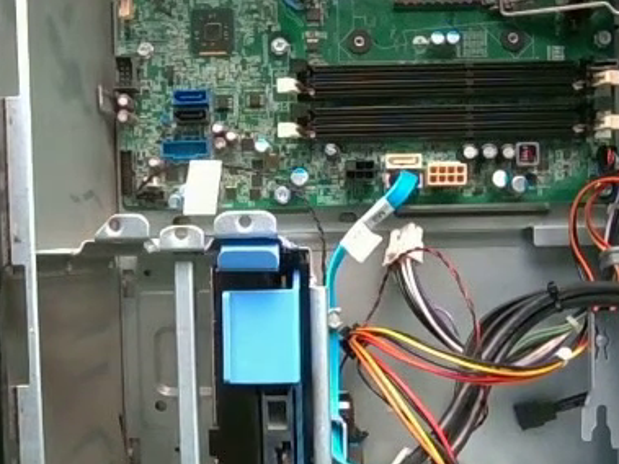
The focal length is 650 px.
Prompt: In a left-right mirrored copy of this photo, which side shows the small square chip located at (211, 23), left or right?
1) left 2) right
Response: 2)

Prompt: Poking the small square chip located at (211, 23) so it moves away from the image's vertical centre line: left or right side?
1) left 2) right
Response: 2)

